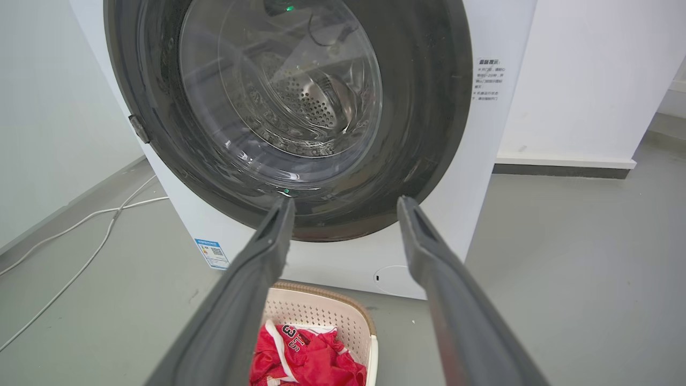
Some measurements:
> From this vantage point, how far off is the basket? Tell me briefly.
Around 0.529 m.
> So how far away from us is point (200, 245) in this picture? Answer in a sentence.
It's 0.661 m away.
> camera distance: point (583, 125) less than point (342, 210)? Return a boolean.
False
